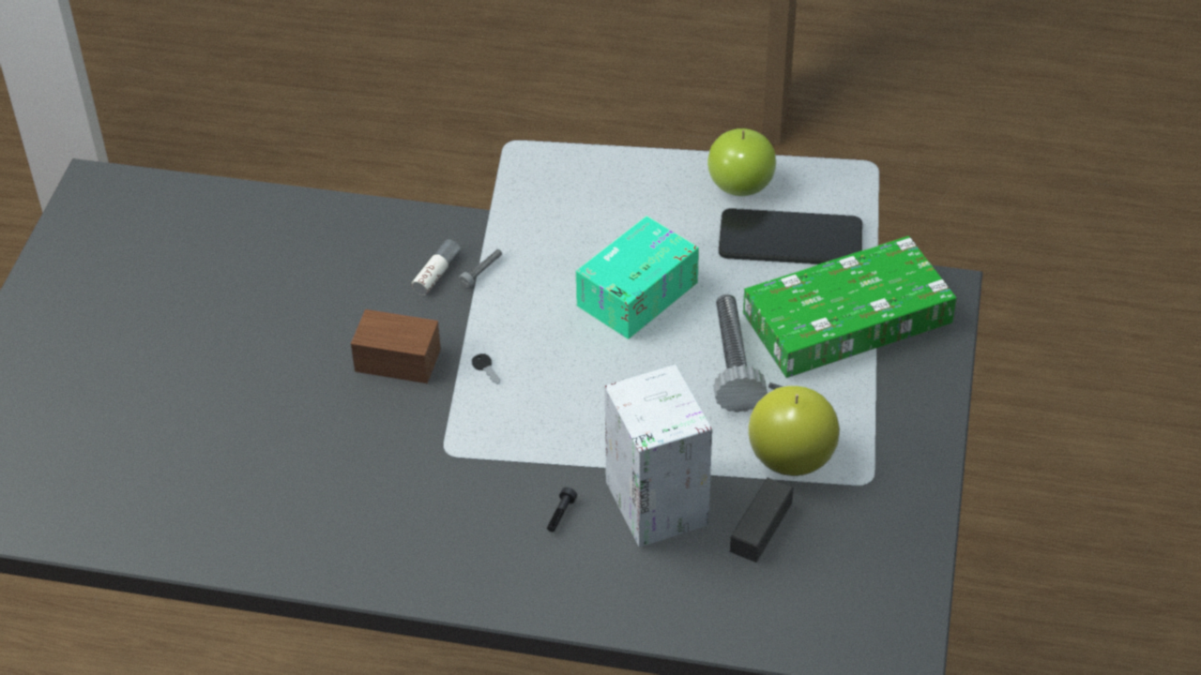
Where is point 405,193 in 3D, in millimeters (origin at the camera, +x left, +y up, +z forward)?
(329, 243, 3505)

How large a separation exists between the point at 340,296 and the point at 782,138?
1698 mm

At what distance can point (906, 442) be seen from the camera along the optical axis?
188.5 cm

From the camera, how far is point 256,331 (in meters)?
1.991

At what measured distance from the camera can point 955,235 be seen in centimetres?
342.0

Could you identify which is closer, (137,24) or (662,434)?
(662,434)

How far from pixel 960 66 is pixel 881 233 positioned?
469 mm

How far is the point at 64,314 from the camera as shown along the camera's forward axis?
200.9 cm

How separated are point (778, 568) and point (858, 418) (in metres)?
0.189

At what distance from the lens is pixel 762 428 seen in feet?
5.967

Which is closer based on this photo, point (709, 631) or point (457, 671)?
point (709, 631)

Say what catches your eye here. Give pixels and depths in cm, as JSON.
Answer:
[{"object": "battery", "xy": [435, 267], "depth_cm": 202.3}, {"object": "key", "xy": [485, 367], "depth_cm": 194.9}]

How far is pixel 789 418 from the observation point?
180.9 centimetres

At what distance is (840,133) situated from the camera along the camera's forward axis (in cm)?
359.8

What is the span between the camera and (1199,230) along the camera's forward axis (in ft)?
11.228

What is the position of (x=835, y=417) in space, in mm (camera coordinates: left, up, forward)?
(-207, -71, 1830)

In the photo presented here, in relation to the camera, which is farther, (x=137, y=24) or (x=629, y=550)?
(x=137, y=24)

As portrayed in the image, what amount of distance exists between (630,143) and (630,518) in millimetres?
1846
